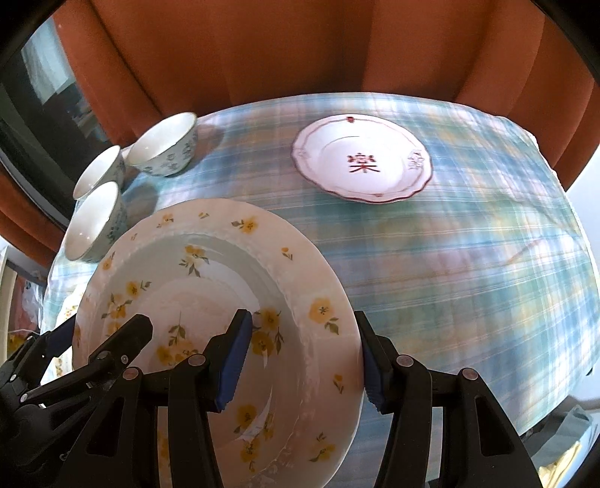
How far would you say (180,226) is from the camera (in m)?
0.135

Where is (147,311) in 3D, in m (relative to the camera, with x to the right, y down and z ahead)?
(-0.113, 0.040, 0.143)

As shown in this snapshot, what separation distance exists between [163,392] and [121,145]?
649 mm

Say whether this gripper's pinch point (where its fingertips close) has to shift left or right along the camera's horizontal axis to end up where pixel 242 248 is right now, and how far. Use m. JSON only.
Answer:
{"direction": "left", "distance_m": 0.031}

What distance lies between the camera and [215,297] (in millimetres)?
142

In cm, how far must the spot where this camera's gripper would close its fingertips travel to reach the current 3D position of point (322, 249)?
11.9

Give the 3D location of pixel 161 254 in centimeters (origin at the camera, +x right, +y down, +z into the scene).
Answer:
(-9.5, -0.2, 14.0)

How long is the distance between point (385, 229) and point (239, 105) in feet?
1.206

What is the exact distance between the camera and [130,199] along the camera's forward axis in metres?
0.313

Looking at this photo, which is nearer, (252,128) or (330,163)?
(330,163)

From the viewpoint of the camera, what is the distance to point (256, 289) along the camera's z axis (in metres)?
0.126

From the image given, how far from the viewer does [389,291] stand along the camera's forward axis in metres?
0.211

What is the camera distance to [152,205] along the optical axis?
0.296 meters

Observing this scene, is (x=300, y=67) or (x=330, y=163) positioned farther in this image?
(x=300, y=67)

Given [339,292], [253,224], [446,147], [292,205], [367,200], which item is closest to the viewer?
[339,292]

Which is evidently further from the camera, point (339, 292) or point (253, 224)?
point (253, 224)

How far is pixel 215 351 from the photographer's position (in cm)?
7.9

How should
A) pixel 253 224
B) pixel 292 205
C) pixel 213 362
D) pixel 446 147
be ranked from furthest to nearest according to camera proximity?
pixel 446 147 → pixel 292 205 → pixel 253 224 → pixel 213 362

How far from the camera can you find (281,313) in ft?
0.359

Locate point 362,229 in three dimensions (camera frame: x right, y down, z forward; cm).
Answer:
(6.9, -2.9, 24.2)

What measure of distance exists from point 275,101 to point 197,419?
46.7cm

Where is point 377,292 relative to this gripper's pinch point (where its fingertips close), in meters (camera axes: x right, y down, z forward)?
(0.075, -0.003, 0.082)

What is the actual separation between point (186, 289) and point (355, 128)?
30.1cm

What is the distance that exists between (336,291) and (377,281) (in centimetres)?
12.9

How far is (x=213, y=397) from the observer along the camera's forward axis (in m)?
0.060

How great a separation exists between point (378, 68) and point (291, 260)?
16.72 inches

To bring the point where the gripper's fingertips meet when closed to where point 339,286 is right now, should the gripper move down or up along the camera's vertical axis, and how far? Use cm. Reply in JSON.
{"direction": "up", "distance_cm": 2.3}
